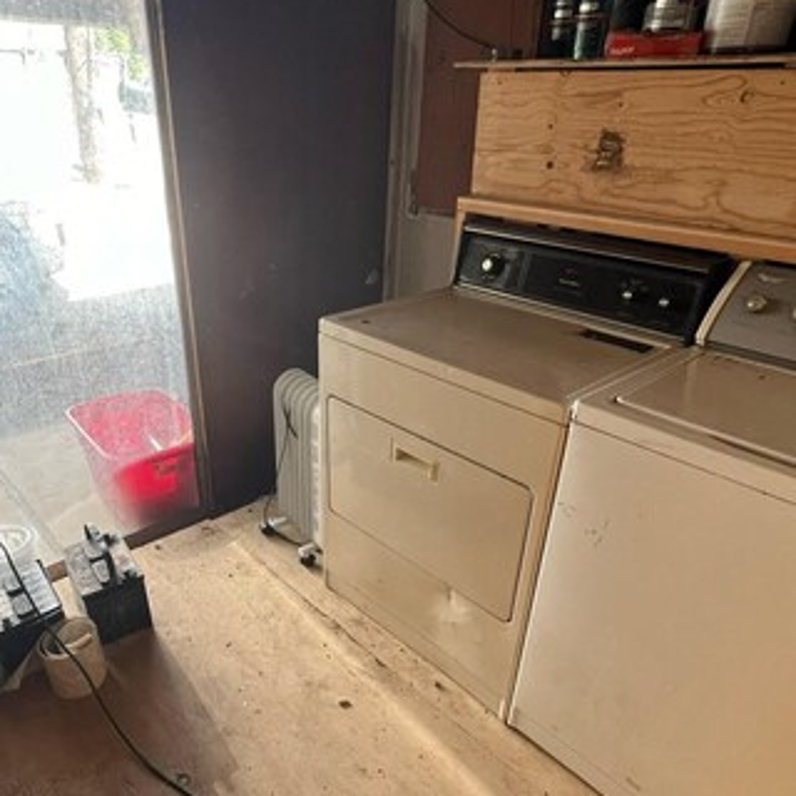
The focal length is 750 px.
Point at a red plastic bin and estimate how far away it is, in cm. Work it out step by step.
Location: (138, 453)
Edges: (108, 396), (170, 513)
Apparent size = √((170 − 108)² + (513 − 396)²) = 132 px
Real size ≈ 37.7 cm
Distance from the camera = focal length × real size / apparent size = 750 × 37.7 / 132 = 214.2 cm
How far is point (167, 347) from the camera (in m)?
2.056
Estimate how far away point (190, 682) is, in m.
1.766
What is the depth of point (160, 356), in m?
2.058
